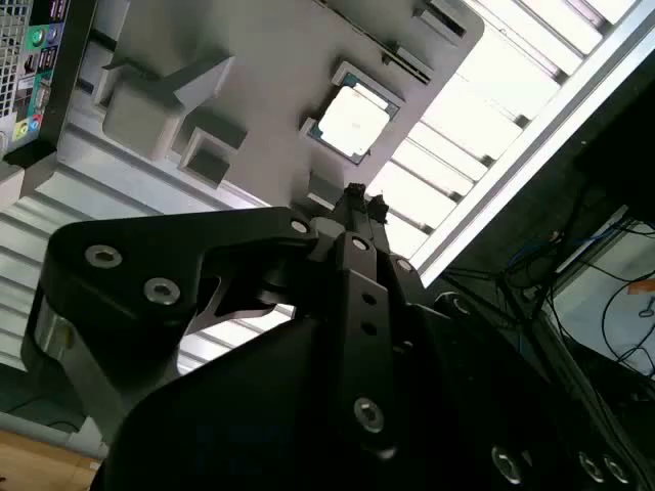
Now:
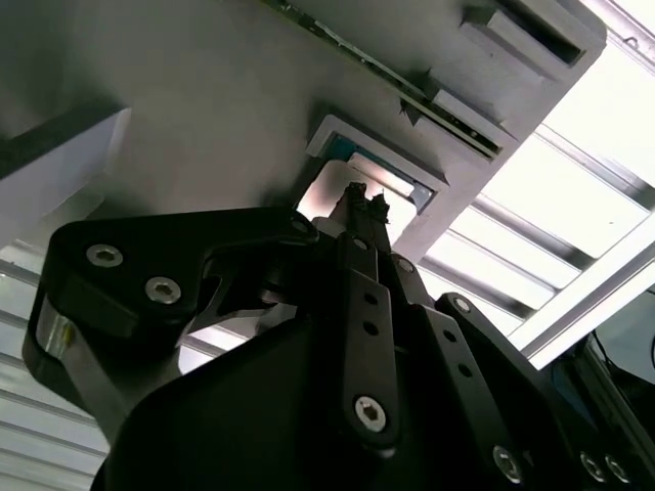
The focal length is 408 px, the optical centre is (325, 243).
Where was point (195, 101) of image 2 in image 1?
[272, 52]
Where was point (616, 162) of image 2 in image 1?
[500, 97]
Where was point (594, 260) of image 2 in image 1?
[495, 161]
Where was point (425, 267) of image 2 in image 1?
[395, 164]
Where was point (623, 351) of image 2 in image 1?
[578, 324]
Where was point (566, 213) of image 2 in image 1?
[475, 129]
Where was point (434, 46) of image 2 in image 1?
[399, 27]
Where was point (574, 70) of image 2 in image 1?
[464, 40]
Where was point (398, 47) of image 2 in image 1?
[381, 27]
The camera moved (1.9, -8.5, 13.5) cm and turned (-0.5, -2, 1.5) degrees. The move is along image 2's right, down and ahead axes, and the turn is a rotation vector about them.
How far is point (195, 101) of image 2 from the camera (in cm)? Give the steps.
Same point in image 1: (272, 52)
Lens distortion: small
Without the rotation = (272, 52) rotated by (0.5, 2, -1.5) degrees = (281, 50)
Disparity in x = 281 − 195 = 86 px
Pixels from centre = 281 − 325 = -44 px
Depth = (focal length × move right − pixels from centre × move ahead) / disparity = (408 × 1.9 − (-44) × 13.5) / 86 = (775.2 − (-594)) / 86 = 1369.2 / 86 = 15.9 cm
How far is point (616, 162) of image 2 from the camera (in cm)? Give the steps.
Same point in image 1: (500, 97)
Lens distortion: small
Without the rotation = (500, 97) rotated by (0.5, 2, -1.5) degrees = (514, 86)
Disparity in x = 514 − 616 = -102 px
Pixels from centre = 514 − 325 = 189 px
Depth = (focal length × move right − pixels from centre × move ahead) / disparity = (408 × 1.9 − 189 × 13.5) / (-102) = (775.2 − 2551.5) / (-102) = -1776.3 / (-102) = 17.4 cm
